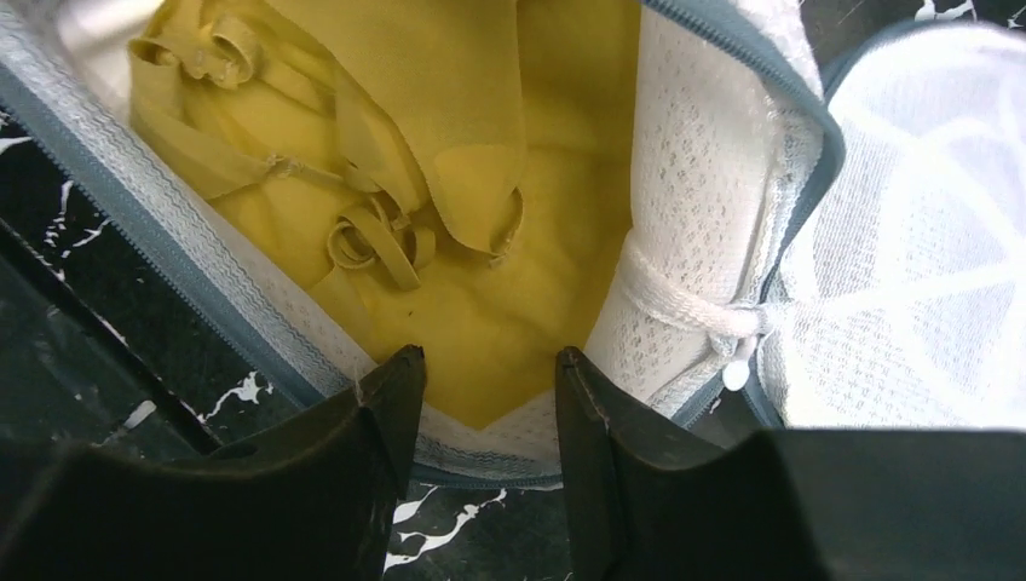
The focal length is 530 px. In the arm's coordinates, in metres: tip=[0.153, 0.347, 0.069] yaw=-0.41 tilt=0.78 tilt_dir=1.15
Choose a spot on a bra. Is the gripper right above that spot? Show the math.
Bra: at (484, 279)
Going straight down, the gripper lands at: (486, 354)
Gap right in the picture: about 0.000 m
Gap up in the picture: about 0.022 m
Picture right, in the arm's axes = (cos(yaw), sin(yaw)) = (cos(-0.41), sin(-0.41)) = (0.917, -0.399)
Picture up, in the arm's axes = (-sin(yaw), cos(yaw)) = (0.399, 0.917)
Move = gap right * picture right + gap up * picture up = 0.000 * (0.917, -0.399) + 0.022 * (0.399, 0.917) = (0.009, 0.020) m
Target = tip + move = (0.153, 0.347) + (0.009, 0.020) = (0.162, 0.367) m
Distance to move = sqrt(0.009^2 + 0.020^2) = 0.022 m
Lined up (within 0.02 m)? 0.022 >= 0.02, so no
